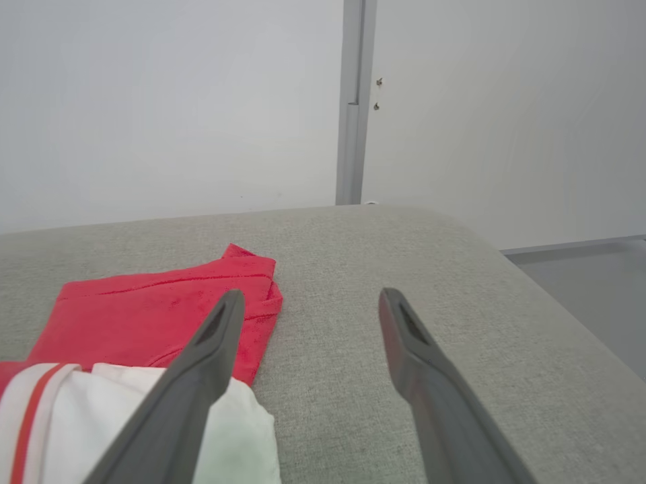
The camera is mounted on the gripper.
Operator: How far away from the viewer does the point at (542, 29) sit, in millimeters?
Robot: roughly 571 millimeters
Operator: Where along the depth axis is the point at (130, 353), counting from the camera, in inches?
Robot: roughly 7.3 inches
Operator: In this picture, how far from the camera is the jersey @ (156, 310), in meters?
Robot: roughly 0.210 meters
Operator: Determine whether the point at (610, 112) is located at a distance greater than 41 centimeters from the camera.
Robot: yes
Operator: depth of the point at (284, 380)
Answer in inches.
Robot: roughly 7.7 inches
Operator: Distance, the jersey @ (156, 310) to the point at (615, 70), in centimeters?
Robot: roughly 87.9 centimeters
